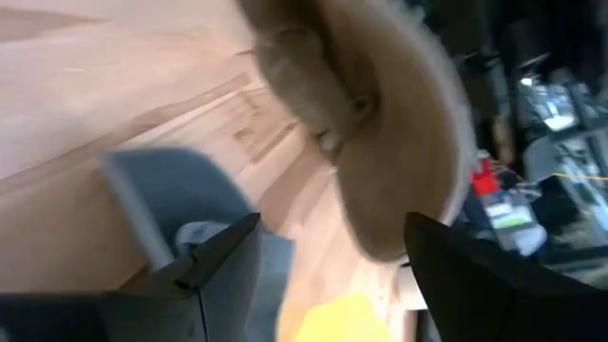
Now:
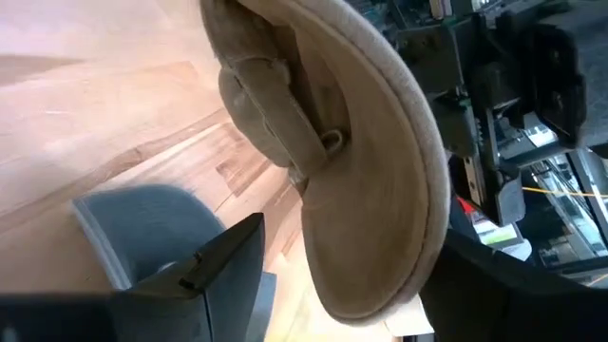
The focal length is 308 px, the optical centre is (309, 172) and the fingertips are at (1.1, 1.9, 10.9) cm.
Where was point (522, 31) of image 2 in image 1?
out of view
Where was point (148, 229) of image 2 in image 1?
[171, 189]
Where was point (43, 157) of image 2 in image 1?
[66, 112]
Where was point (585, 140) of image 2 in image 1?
out of view
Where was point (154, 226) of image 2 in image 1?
[176, 187]
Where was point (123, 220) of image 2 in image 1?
[147, 179]
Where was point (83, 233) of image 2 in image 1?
[108, 188]
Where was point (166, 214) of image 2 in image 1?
[187, 176]
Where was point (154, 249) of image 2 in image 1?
[176, 208]
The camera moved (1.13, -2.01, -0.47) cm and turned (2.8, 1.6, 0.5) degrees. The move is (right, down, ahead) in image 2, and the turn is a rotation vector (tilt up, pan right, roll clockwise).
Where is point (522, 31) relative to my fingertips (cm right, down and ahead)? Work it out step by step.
Match in image 1: out of view, so can't triangulate
Estimated depth ≈ 14.8 cm
Right of the camera = (x − centre x) × depth / focal length = (522 − 309) × 14.8 / 308 = 10.2 cm
Down from the camera = (y − centre y) × depth / focal length = (31 − 172) × 14.8 / 308 = -6.8 cm
Offset = (right, down, depth) − fingertips = (10.2, -6.8, 14.8) − (1.1, 1.9, 10.9) = (9.1, -8.7, 3.9) cm
Is that point where the fingertips would close? no
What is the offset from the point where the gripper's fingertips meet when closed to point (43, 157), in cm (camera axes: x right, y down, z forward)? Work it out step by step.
Match in image 1: (66, 112)
Lens distortion: small
With the camera's turn undone = (66, 112) rotated by (-2.8, -1.6, -0.5) degrees = (53, 128)
Disparity in y = 128 − 157 = -29 px
Pixels from centre = 128 − 172 = -44 px
Depth = (focal length × move down − pixels from centre × move ahead) / disparity = (308 × (-2.01) − (-44) × (-0.47)) / (-29) = (-619.08 − 20.68) / (-29) = -639.76 / (-29) = 22.1 cm
Right of the camera ≈ -19.4 cm
Down from the camera ≈ -1.1 cm
Offset = (right, down, depth) − fingertips = (-19.4, -1.1, 22.1) − (1.1, 1.9, 10.9) = (-20.5, -3.0, 11.2) cm
Is that point where the fingertips would close? no
